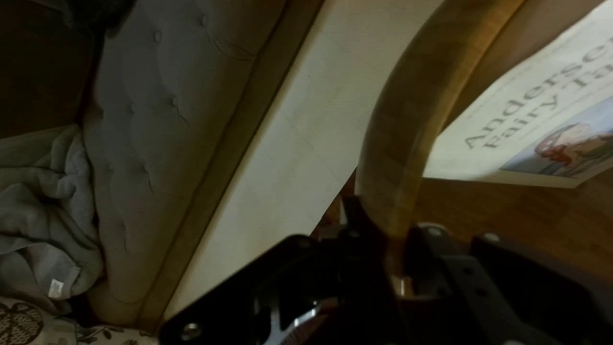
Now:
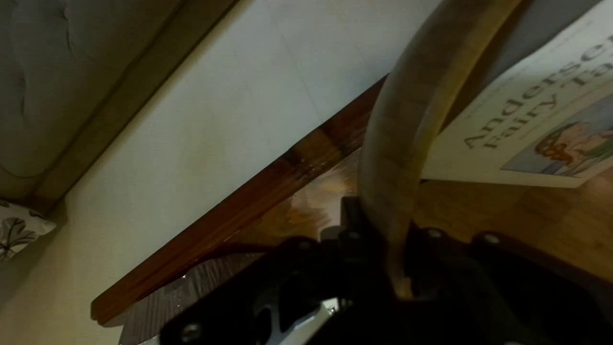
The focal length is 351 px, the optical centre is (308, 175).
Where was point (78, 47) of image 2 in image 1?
[159, 188]
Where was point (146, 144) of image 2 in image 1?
[221, 249]
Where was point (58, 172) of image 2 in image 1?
[158, 292]
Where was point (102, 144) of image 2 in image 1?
[187, 259]
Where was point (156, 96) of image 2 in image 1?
[220, 208]
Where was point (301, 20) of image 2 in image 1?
[312, 117]
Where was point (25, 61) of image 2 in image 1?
[124, 210]
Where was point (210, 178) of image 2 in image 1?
hidden
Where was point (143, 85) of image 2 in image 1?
[209, 201]
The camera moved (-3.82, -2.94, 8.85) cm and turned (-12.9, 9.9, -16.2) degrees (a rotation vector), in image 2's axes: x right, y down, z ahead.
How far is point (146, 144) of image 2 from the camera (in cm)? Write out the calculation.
Match in image 1: (221, 249)
Lens distortion: small
With the camera's turn undone = (221, 249) rotated by (12.9, -9.9, 16.2) degrees = (148, 135)
Shift in y = 135 - 144 = -9 px, too small to triangulate
Depth by eye ≈ 66.1 cm
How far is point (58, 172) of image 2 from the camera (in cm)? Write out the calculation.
Match in image 1: (158, 292)
Lens distortion: small
With the camera's turn undone = (158, 292) rotated by (12.9, -9.9, 16.2) degrees = (69, 160)
Shift in y = 160 - 172 = -12 px
Pixels from centre = 160 - 175 = -15 px
Depth = (focal length · move down - pixels from centre · move ahead) / shift = (351 · (-2.94) - (-15) · 8.85) / (-12) = (-1031.94 - (-132.75)) / (-12) = -899.19 / (-12) = 74.9 cm
